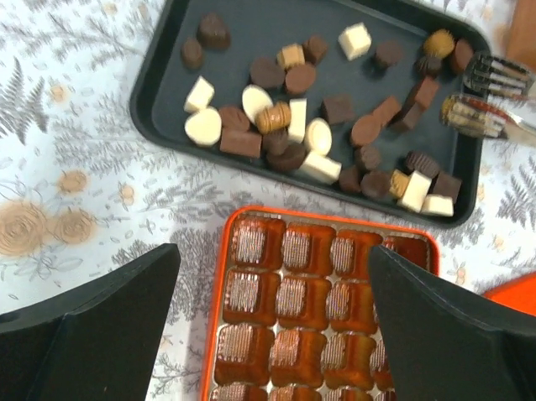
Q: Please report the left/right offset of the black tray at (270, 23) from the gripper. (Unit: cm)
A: left by 0.7cm
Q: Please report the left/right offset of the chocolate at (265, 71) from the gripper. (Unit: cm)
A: left by 1.1cm
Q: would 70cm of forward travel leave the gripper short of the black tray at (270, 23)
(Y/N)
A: N
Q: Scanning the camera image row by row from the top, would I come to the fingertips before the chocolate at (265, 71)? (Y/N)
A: N
